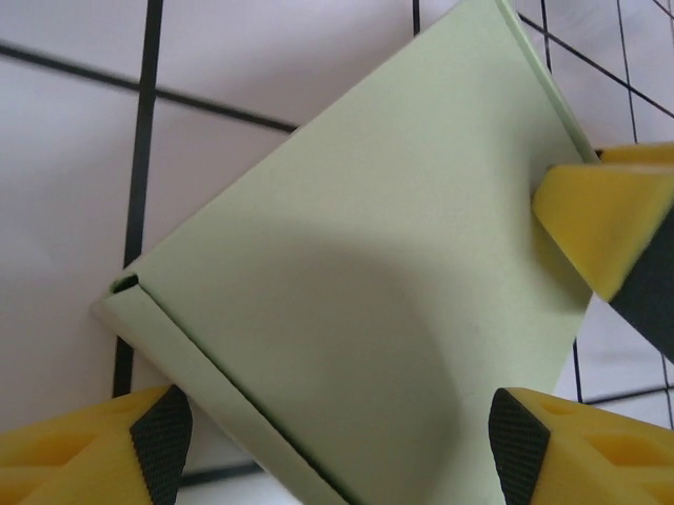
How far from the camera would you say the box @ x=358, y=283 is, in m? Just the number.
0.088
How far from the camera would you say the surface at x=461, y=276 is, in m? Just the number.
0.103
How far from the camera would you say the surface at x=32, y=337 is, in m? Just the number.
0.090
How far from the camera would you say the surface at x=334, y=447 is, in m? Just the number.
0.081
